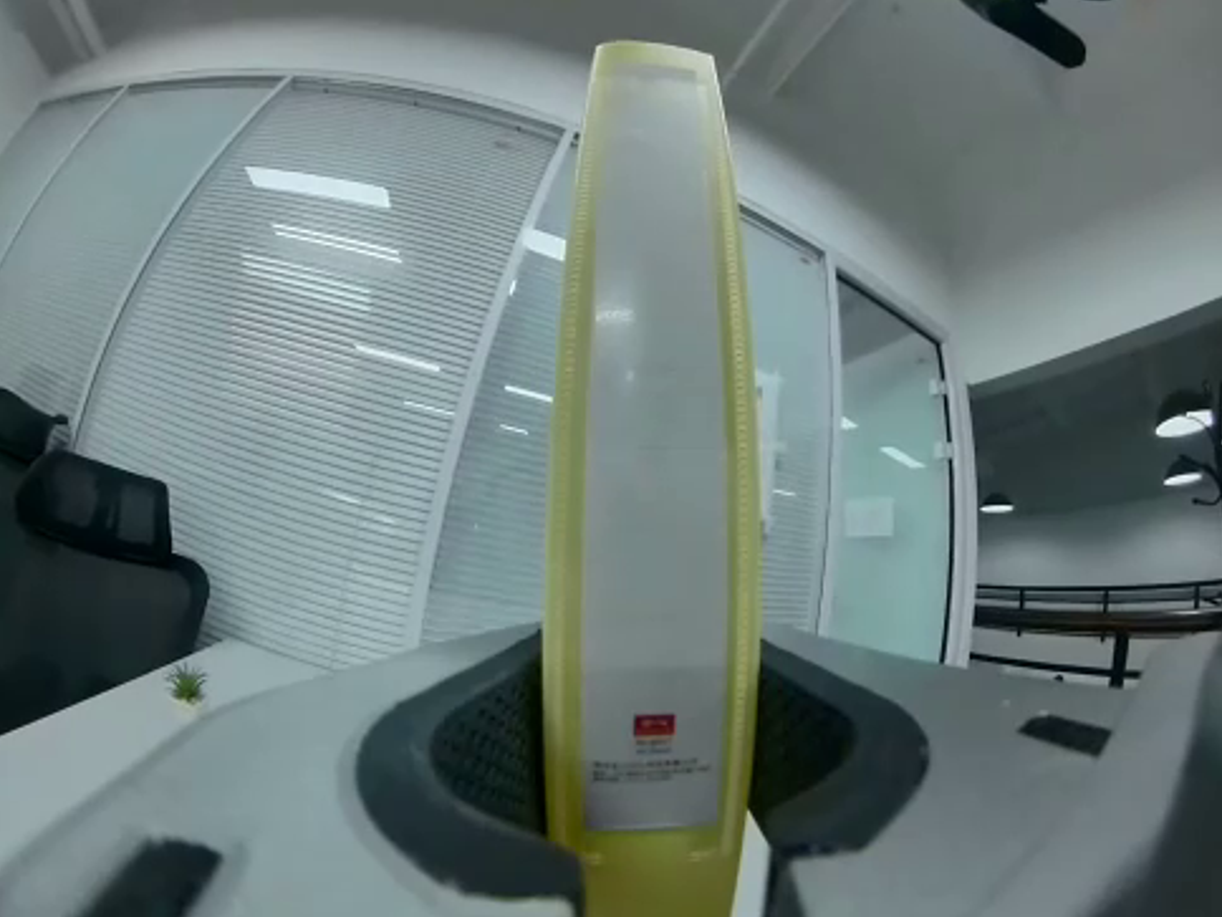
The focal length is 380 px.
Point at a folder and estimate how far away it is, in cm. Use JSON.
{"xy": [642, 551], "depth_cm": 6.6}
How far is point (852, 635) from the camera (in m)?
1.181
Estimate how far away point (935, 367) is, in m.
1.703
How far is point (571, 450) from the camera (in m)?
0.070
